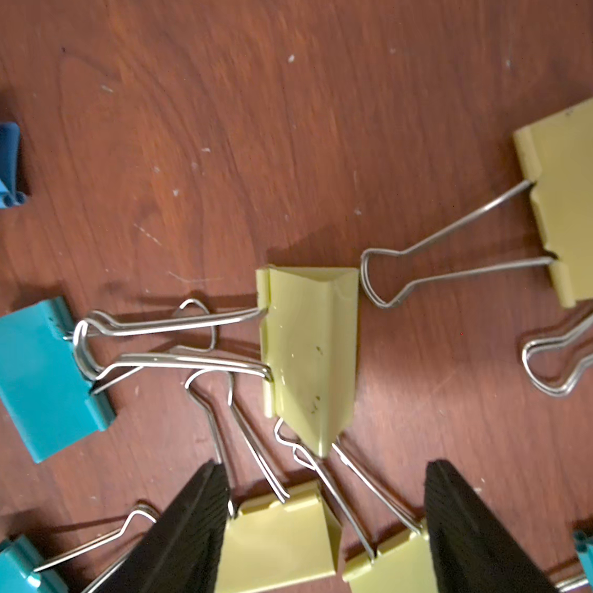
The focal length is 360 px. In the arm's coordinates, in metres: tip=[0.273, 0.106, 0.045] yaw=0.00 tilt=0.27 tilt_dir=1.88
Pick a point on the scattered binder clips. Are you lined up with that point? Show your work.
Scattered binder clips: pixel (309, 349)
Where the gripper would land: (334, 455)
Offset right in the picture ≈ -0.009 m
Offset up in the picture ≈ 0.030 m
Picture right, in the arm's axes = (cos(yaw), sin(yaw)) = (cos(0.00), sin(0.00)) = (1.000, 0.000)
Picture up, in the arm's axes = (-sin(yaw), cos(yaw)) = (0.000, 1.000)
Move = offset right · picture right + offset up · picture up = -0.009 · (1.000, 0.000) + 0.030 · (0.000, 1.000) = (-0.009, 0.030) m
New position = tip + move = (0.273, 0.106) + (-0.009, 0.030) = (0.264, 0.136) m
Length of the move = √((-0.009)² + 0.030²) = 0.031 m
Lined up (within 0.02 m)? 0.031 ≥ 0.02, so no
